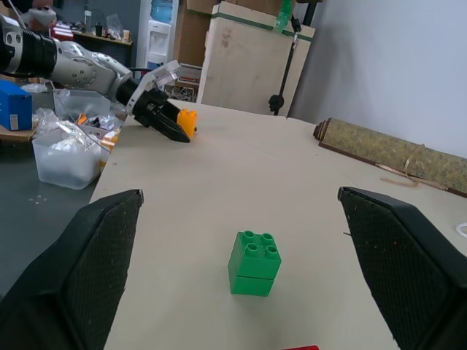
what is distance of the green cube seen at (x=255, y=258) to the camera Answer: It's roughly 214 millimetres from the lens.
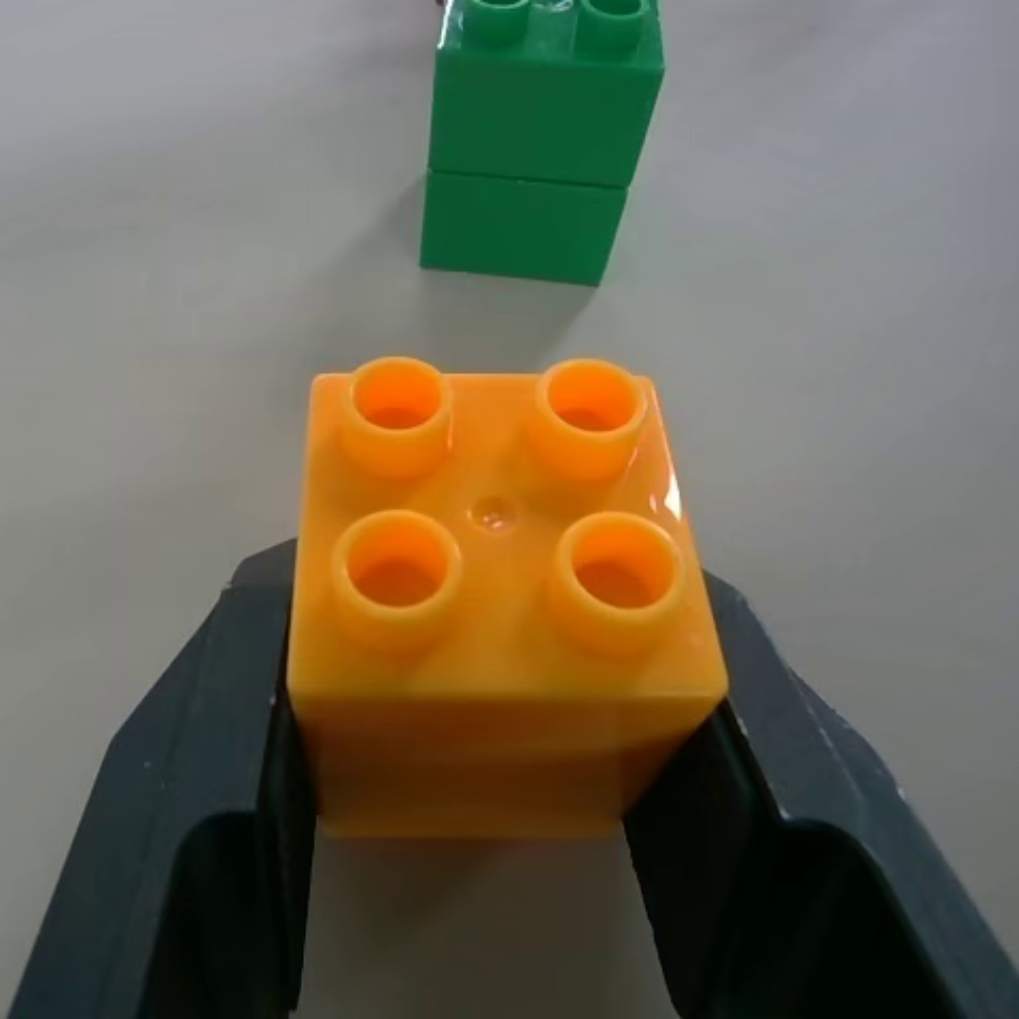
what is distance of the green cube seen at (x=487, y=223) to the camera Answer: It's roughly 130 millimetres from the lens.
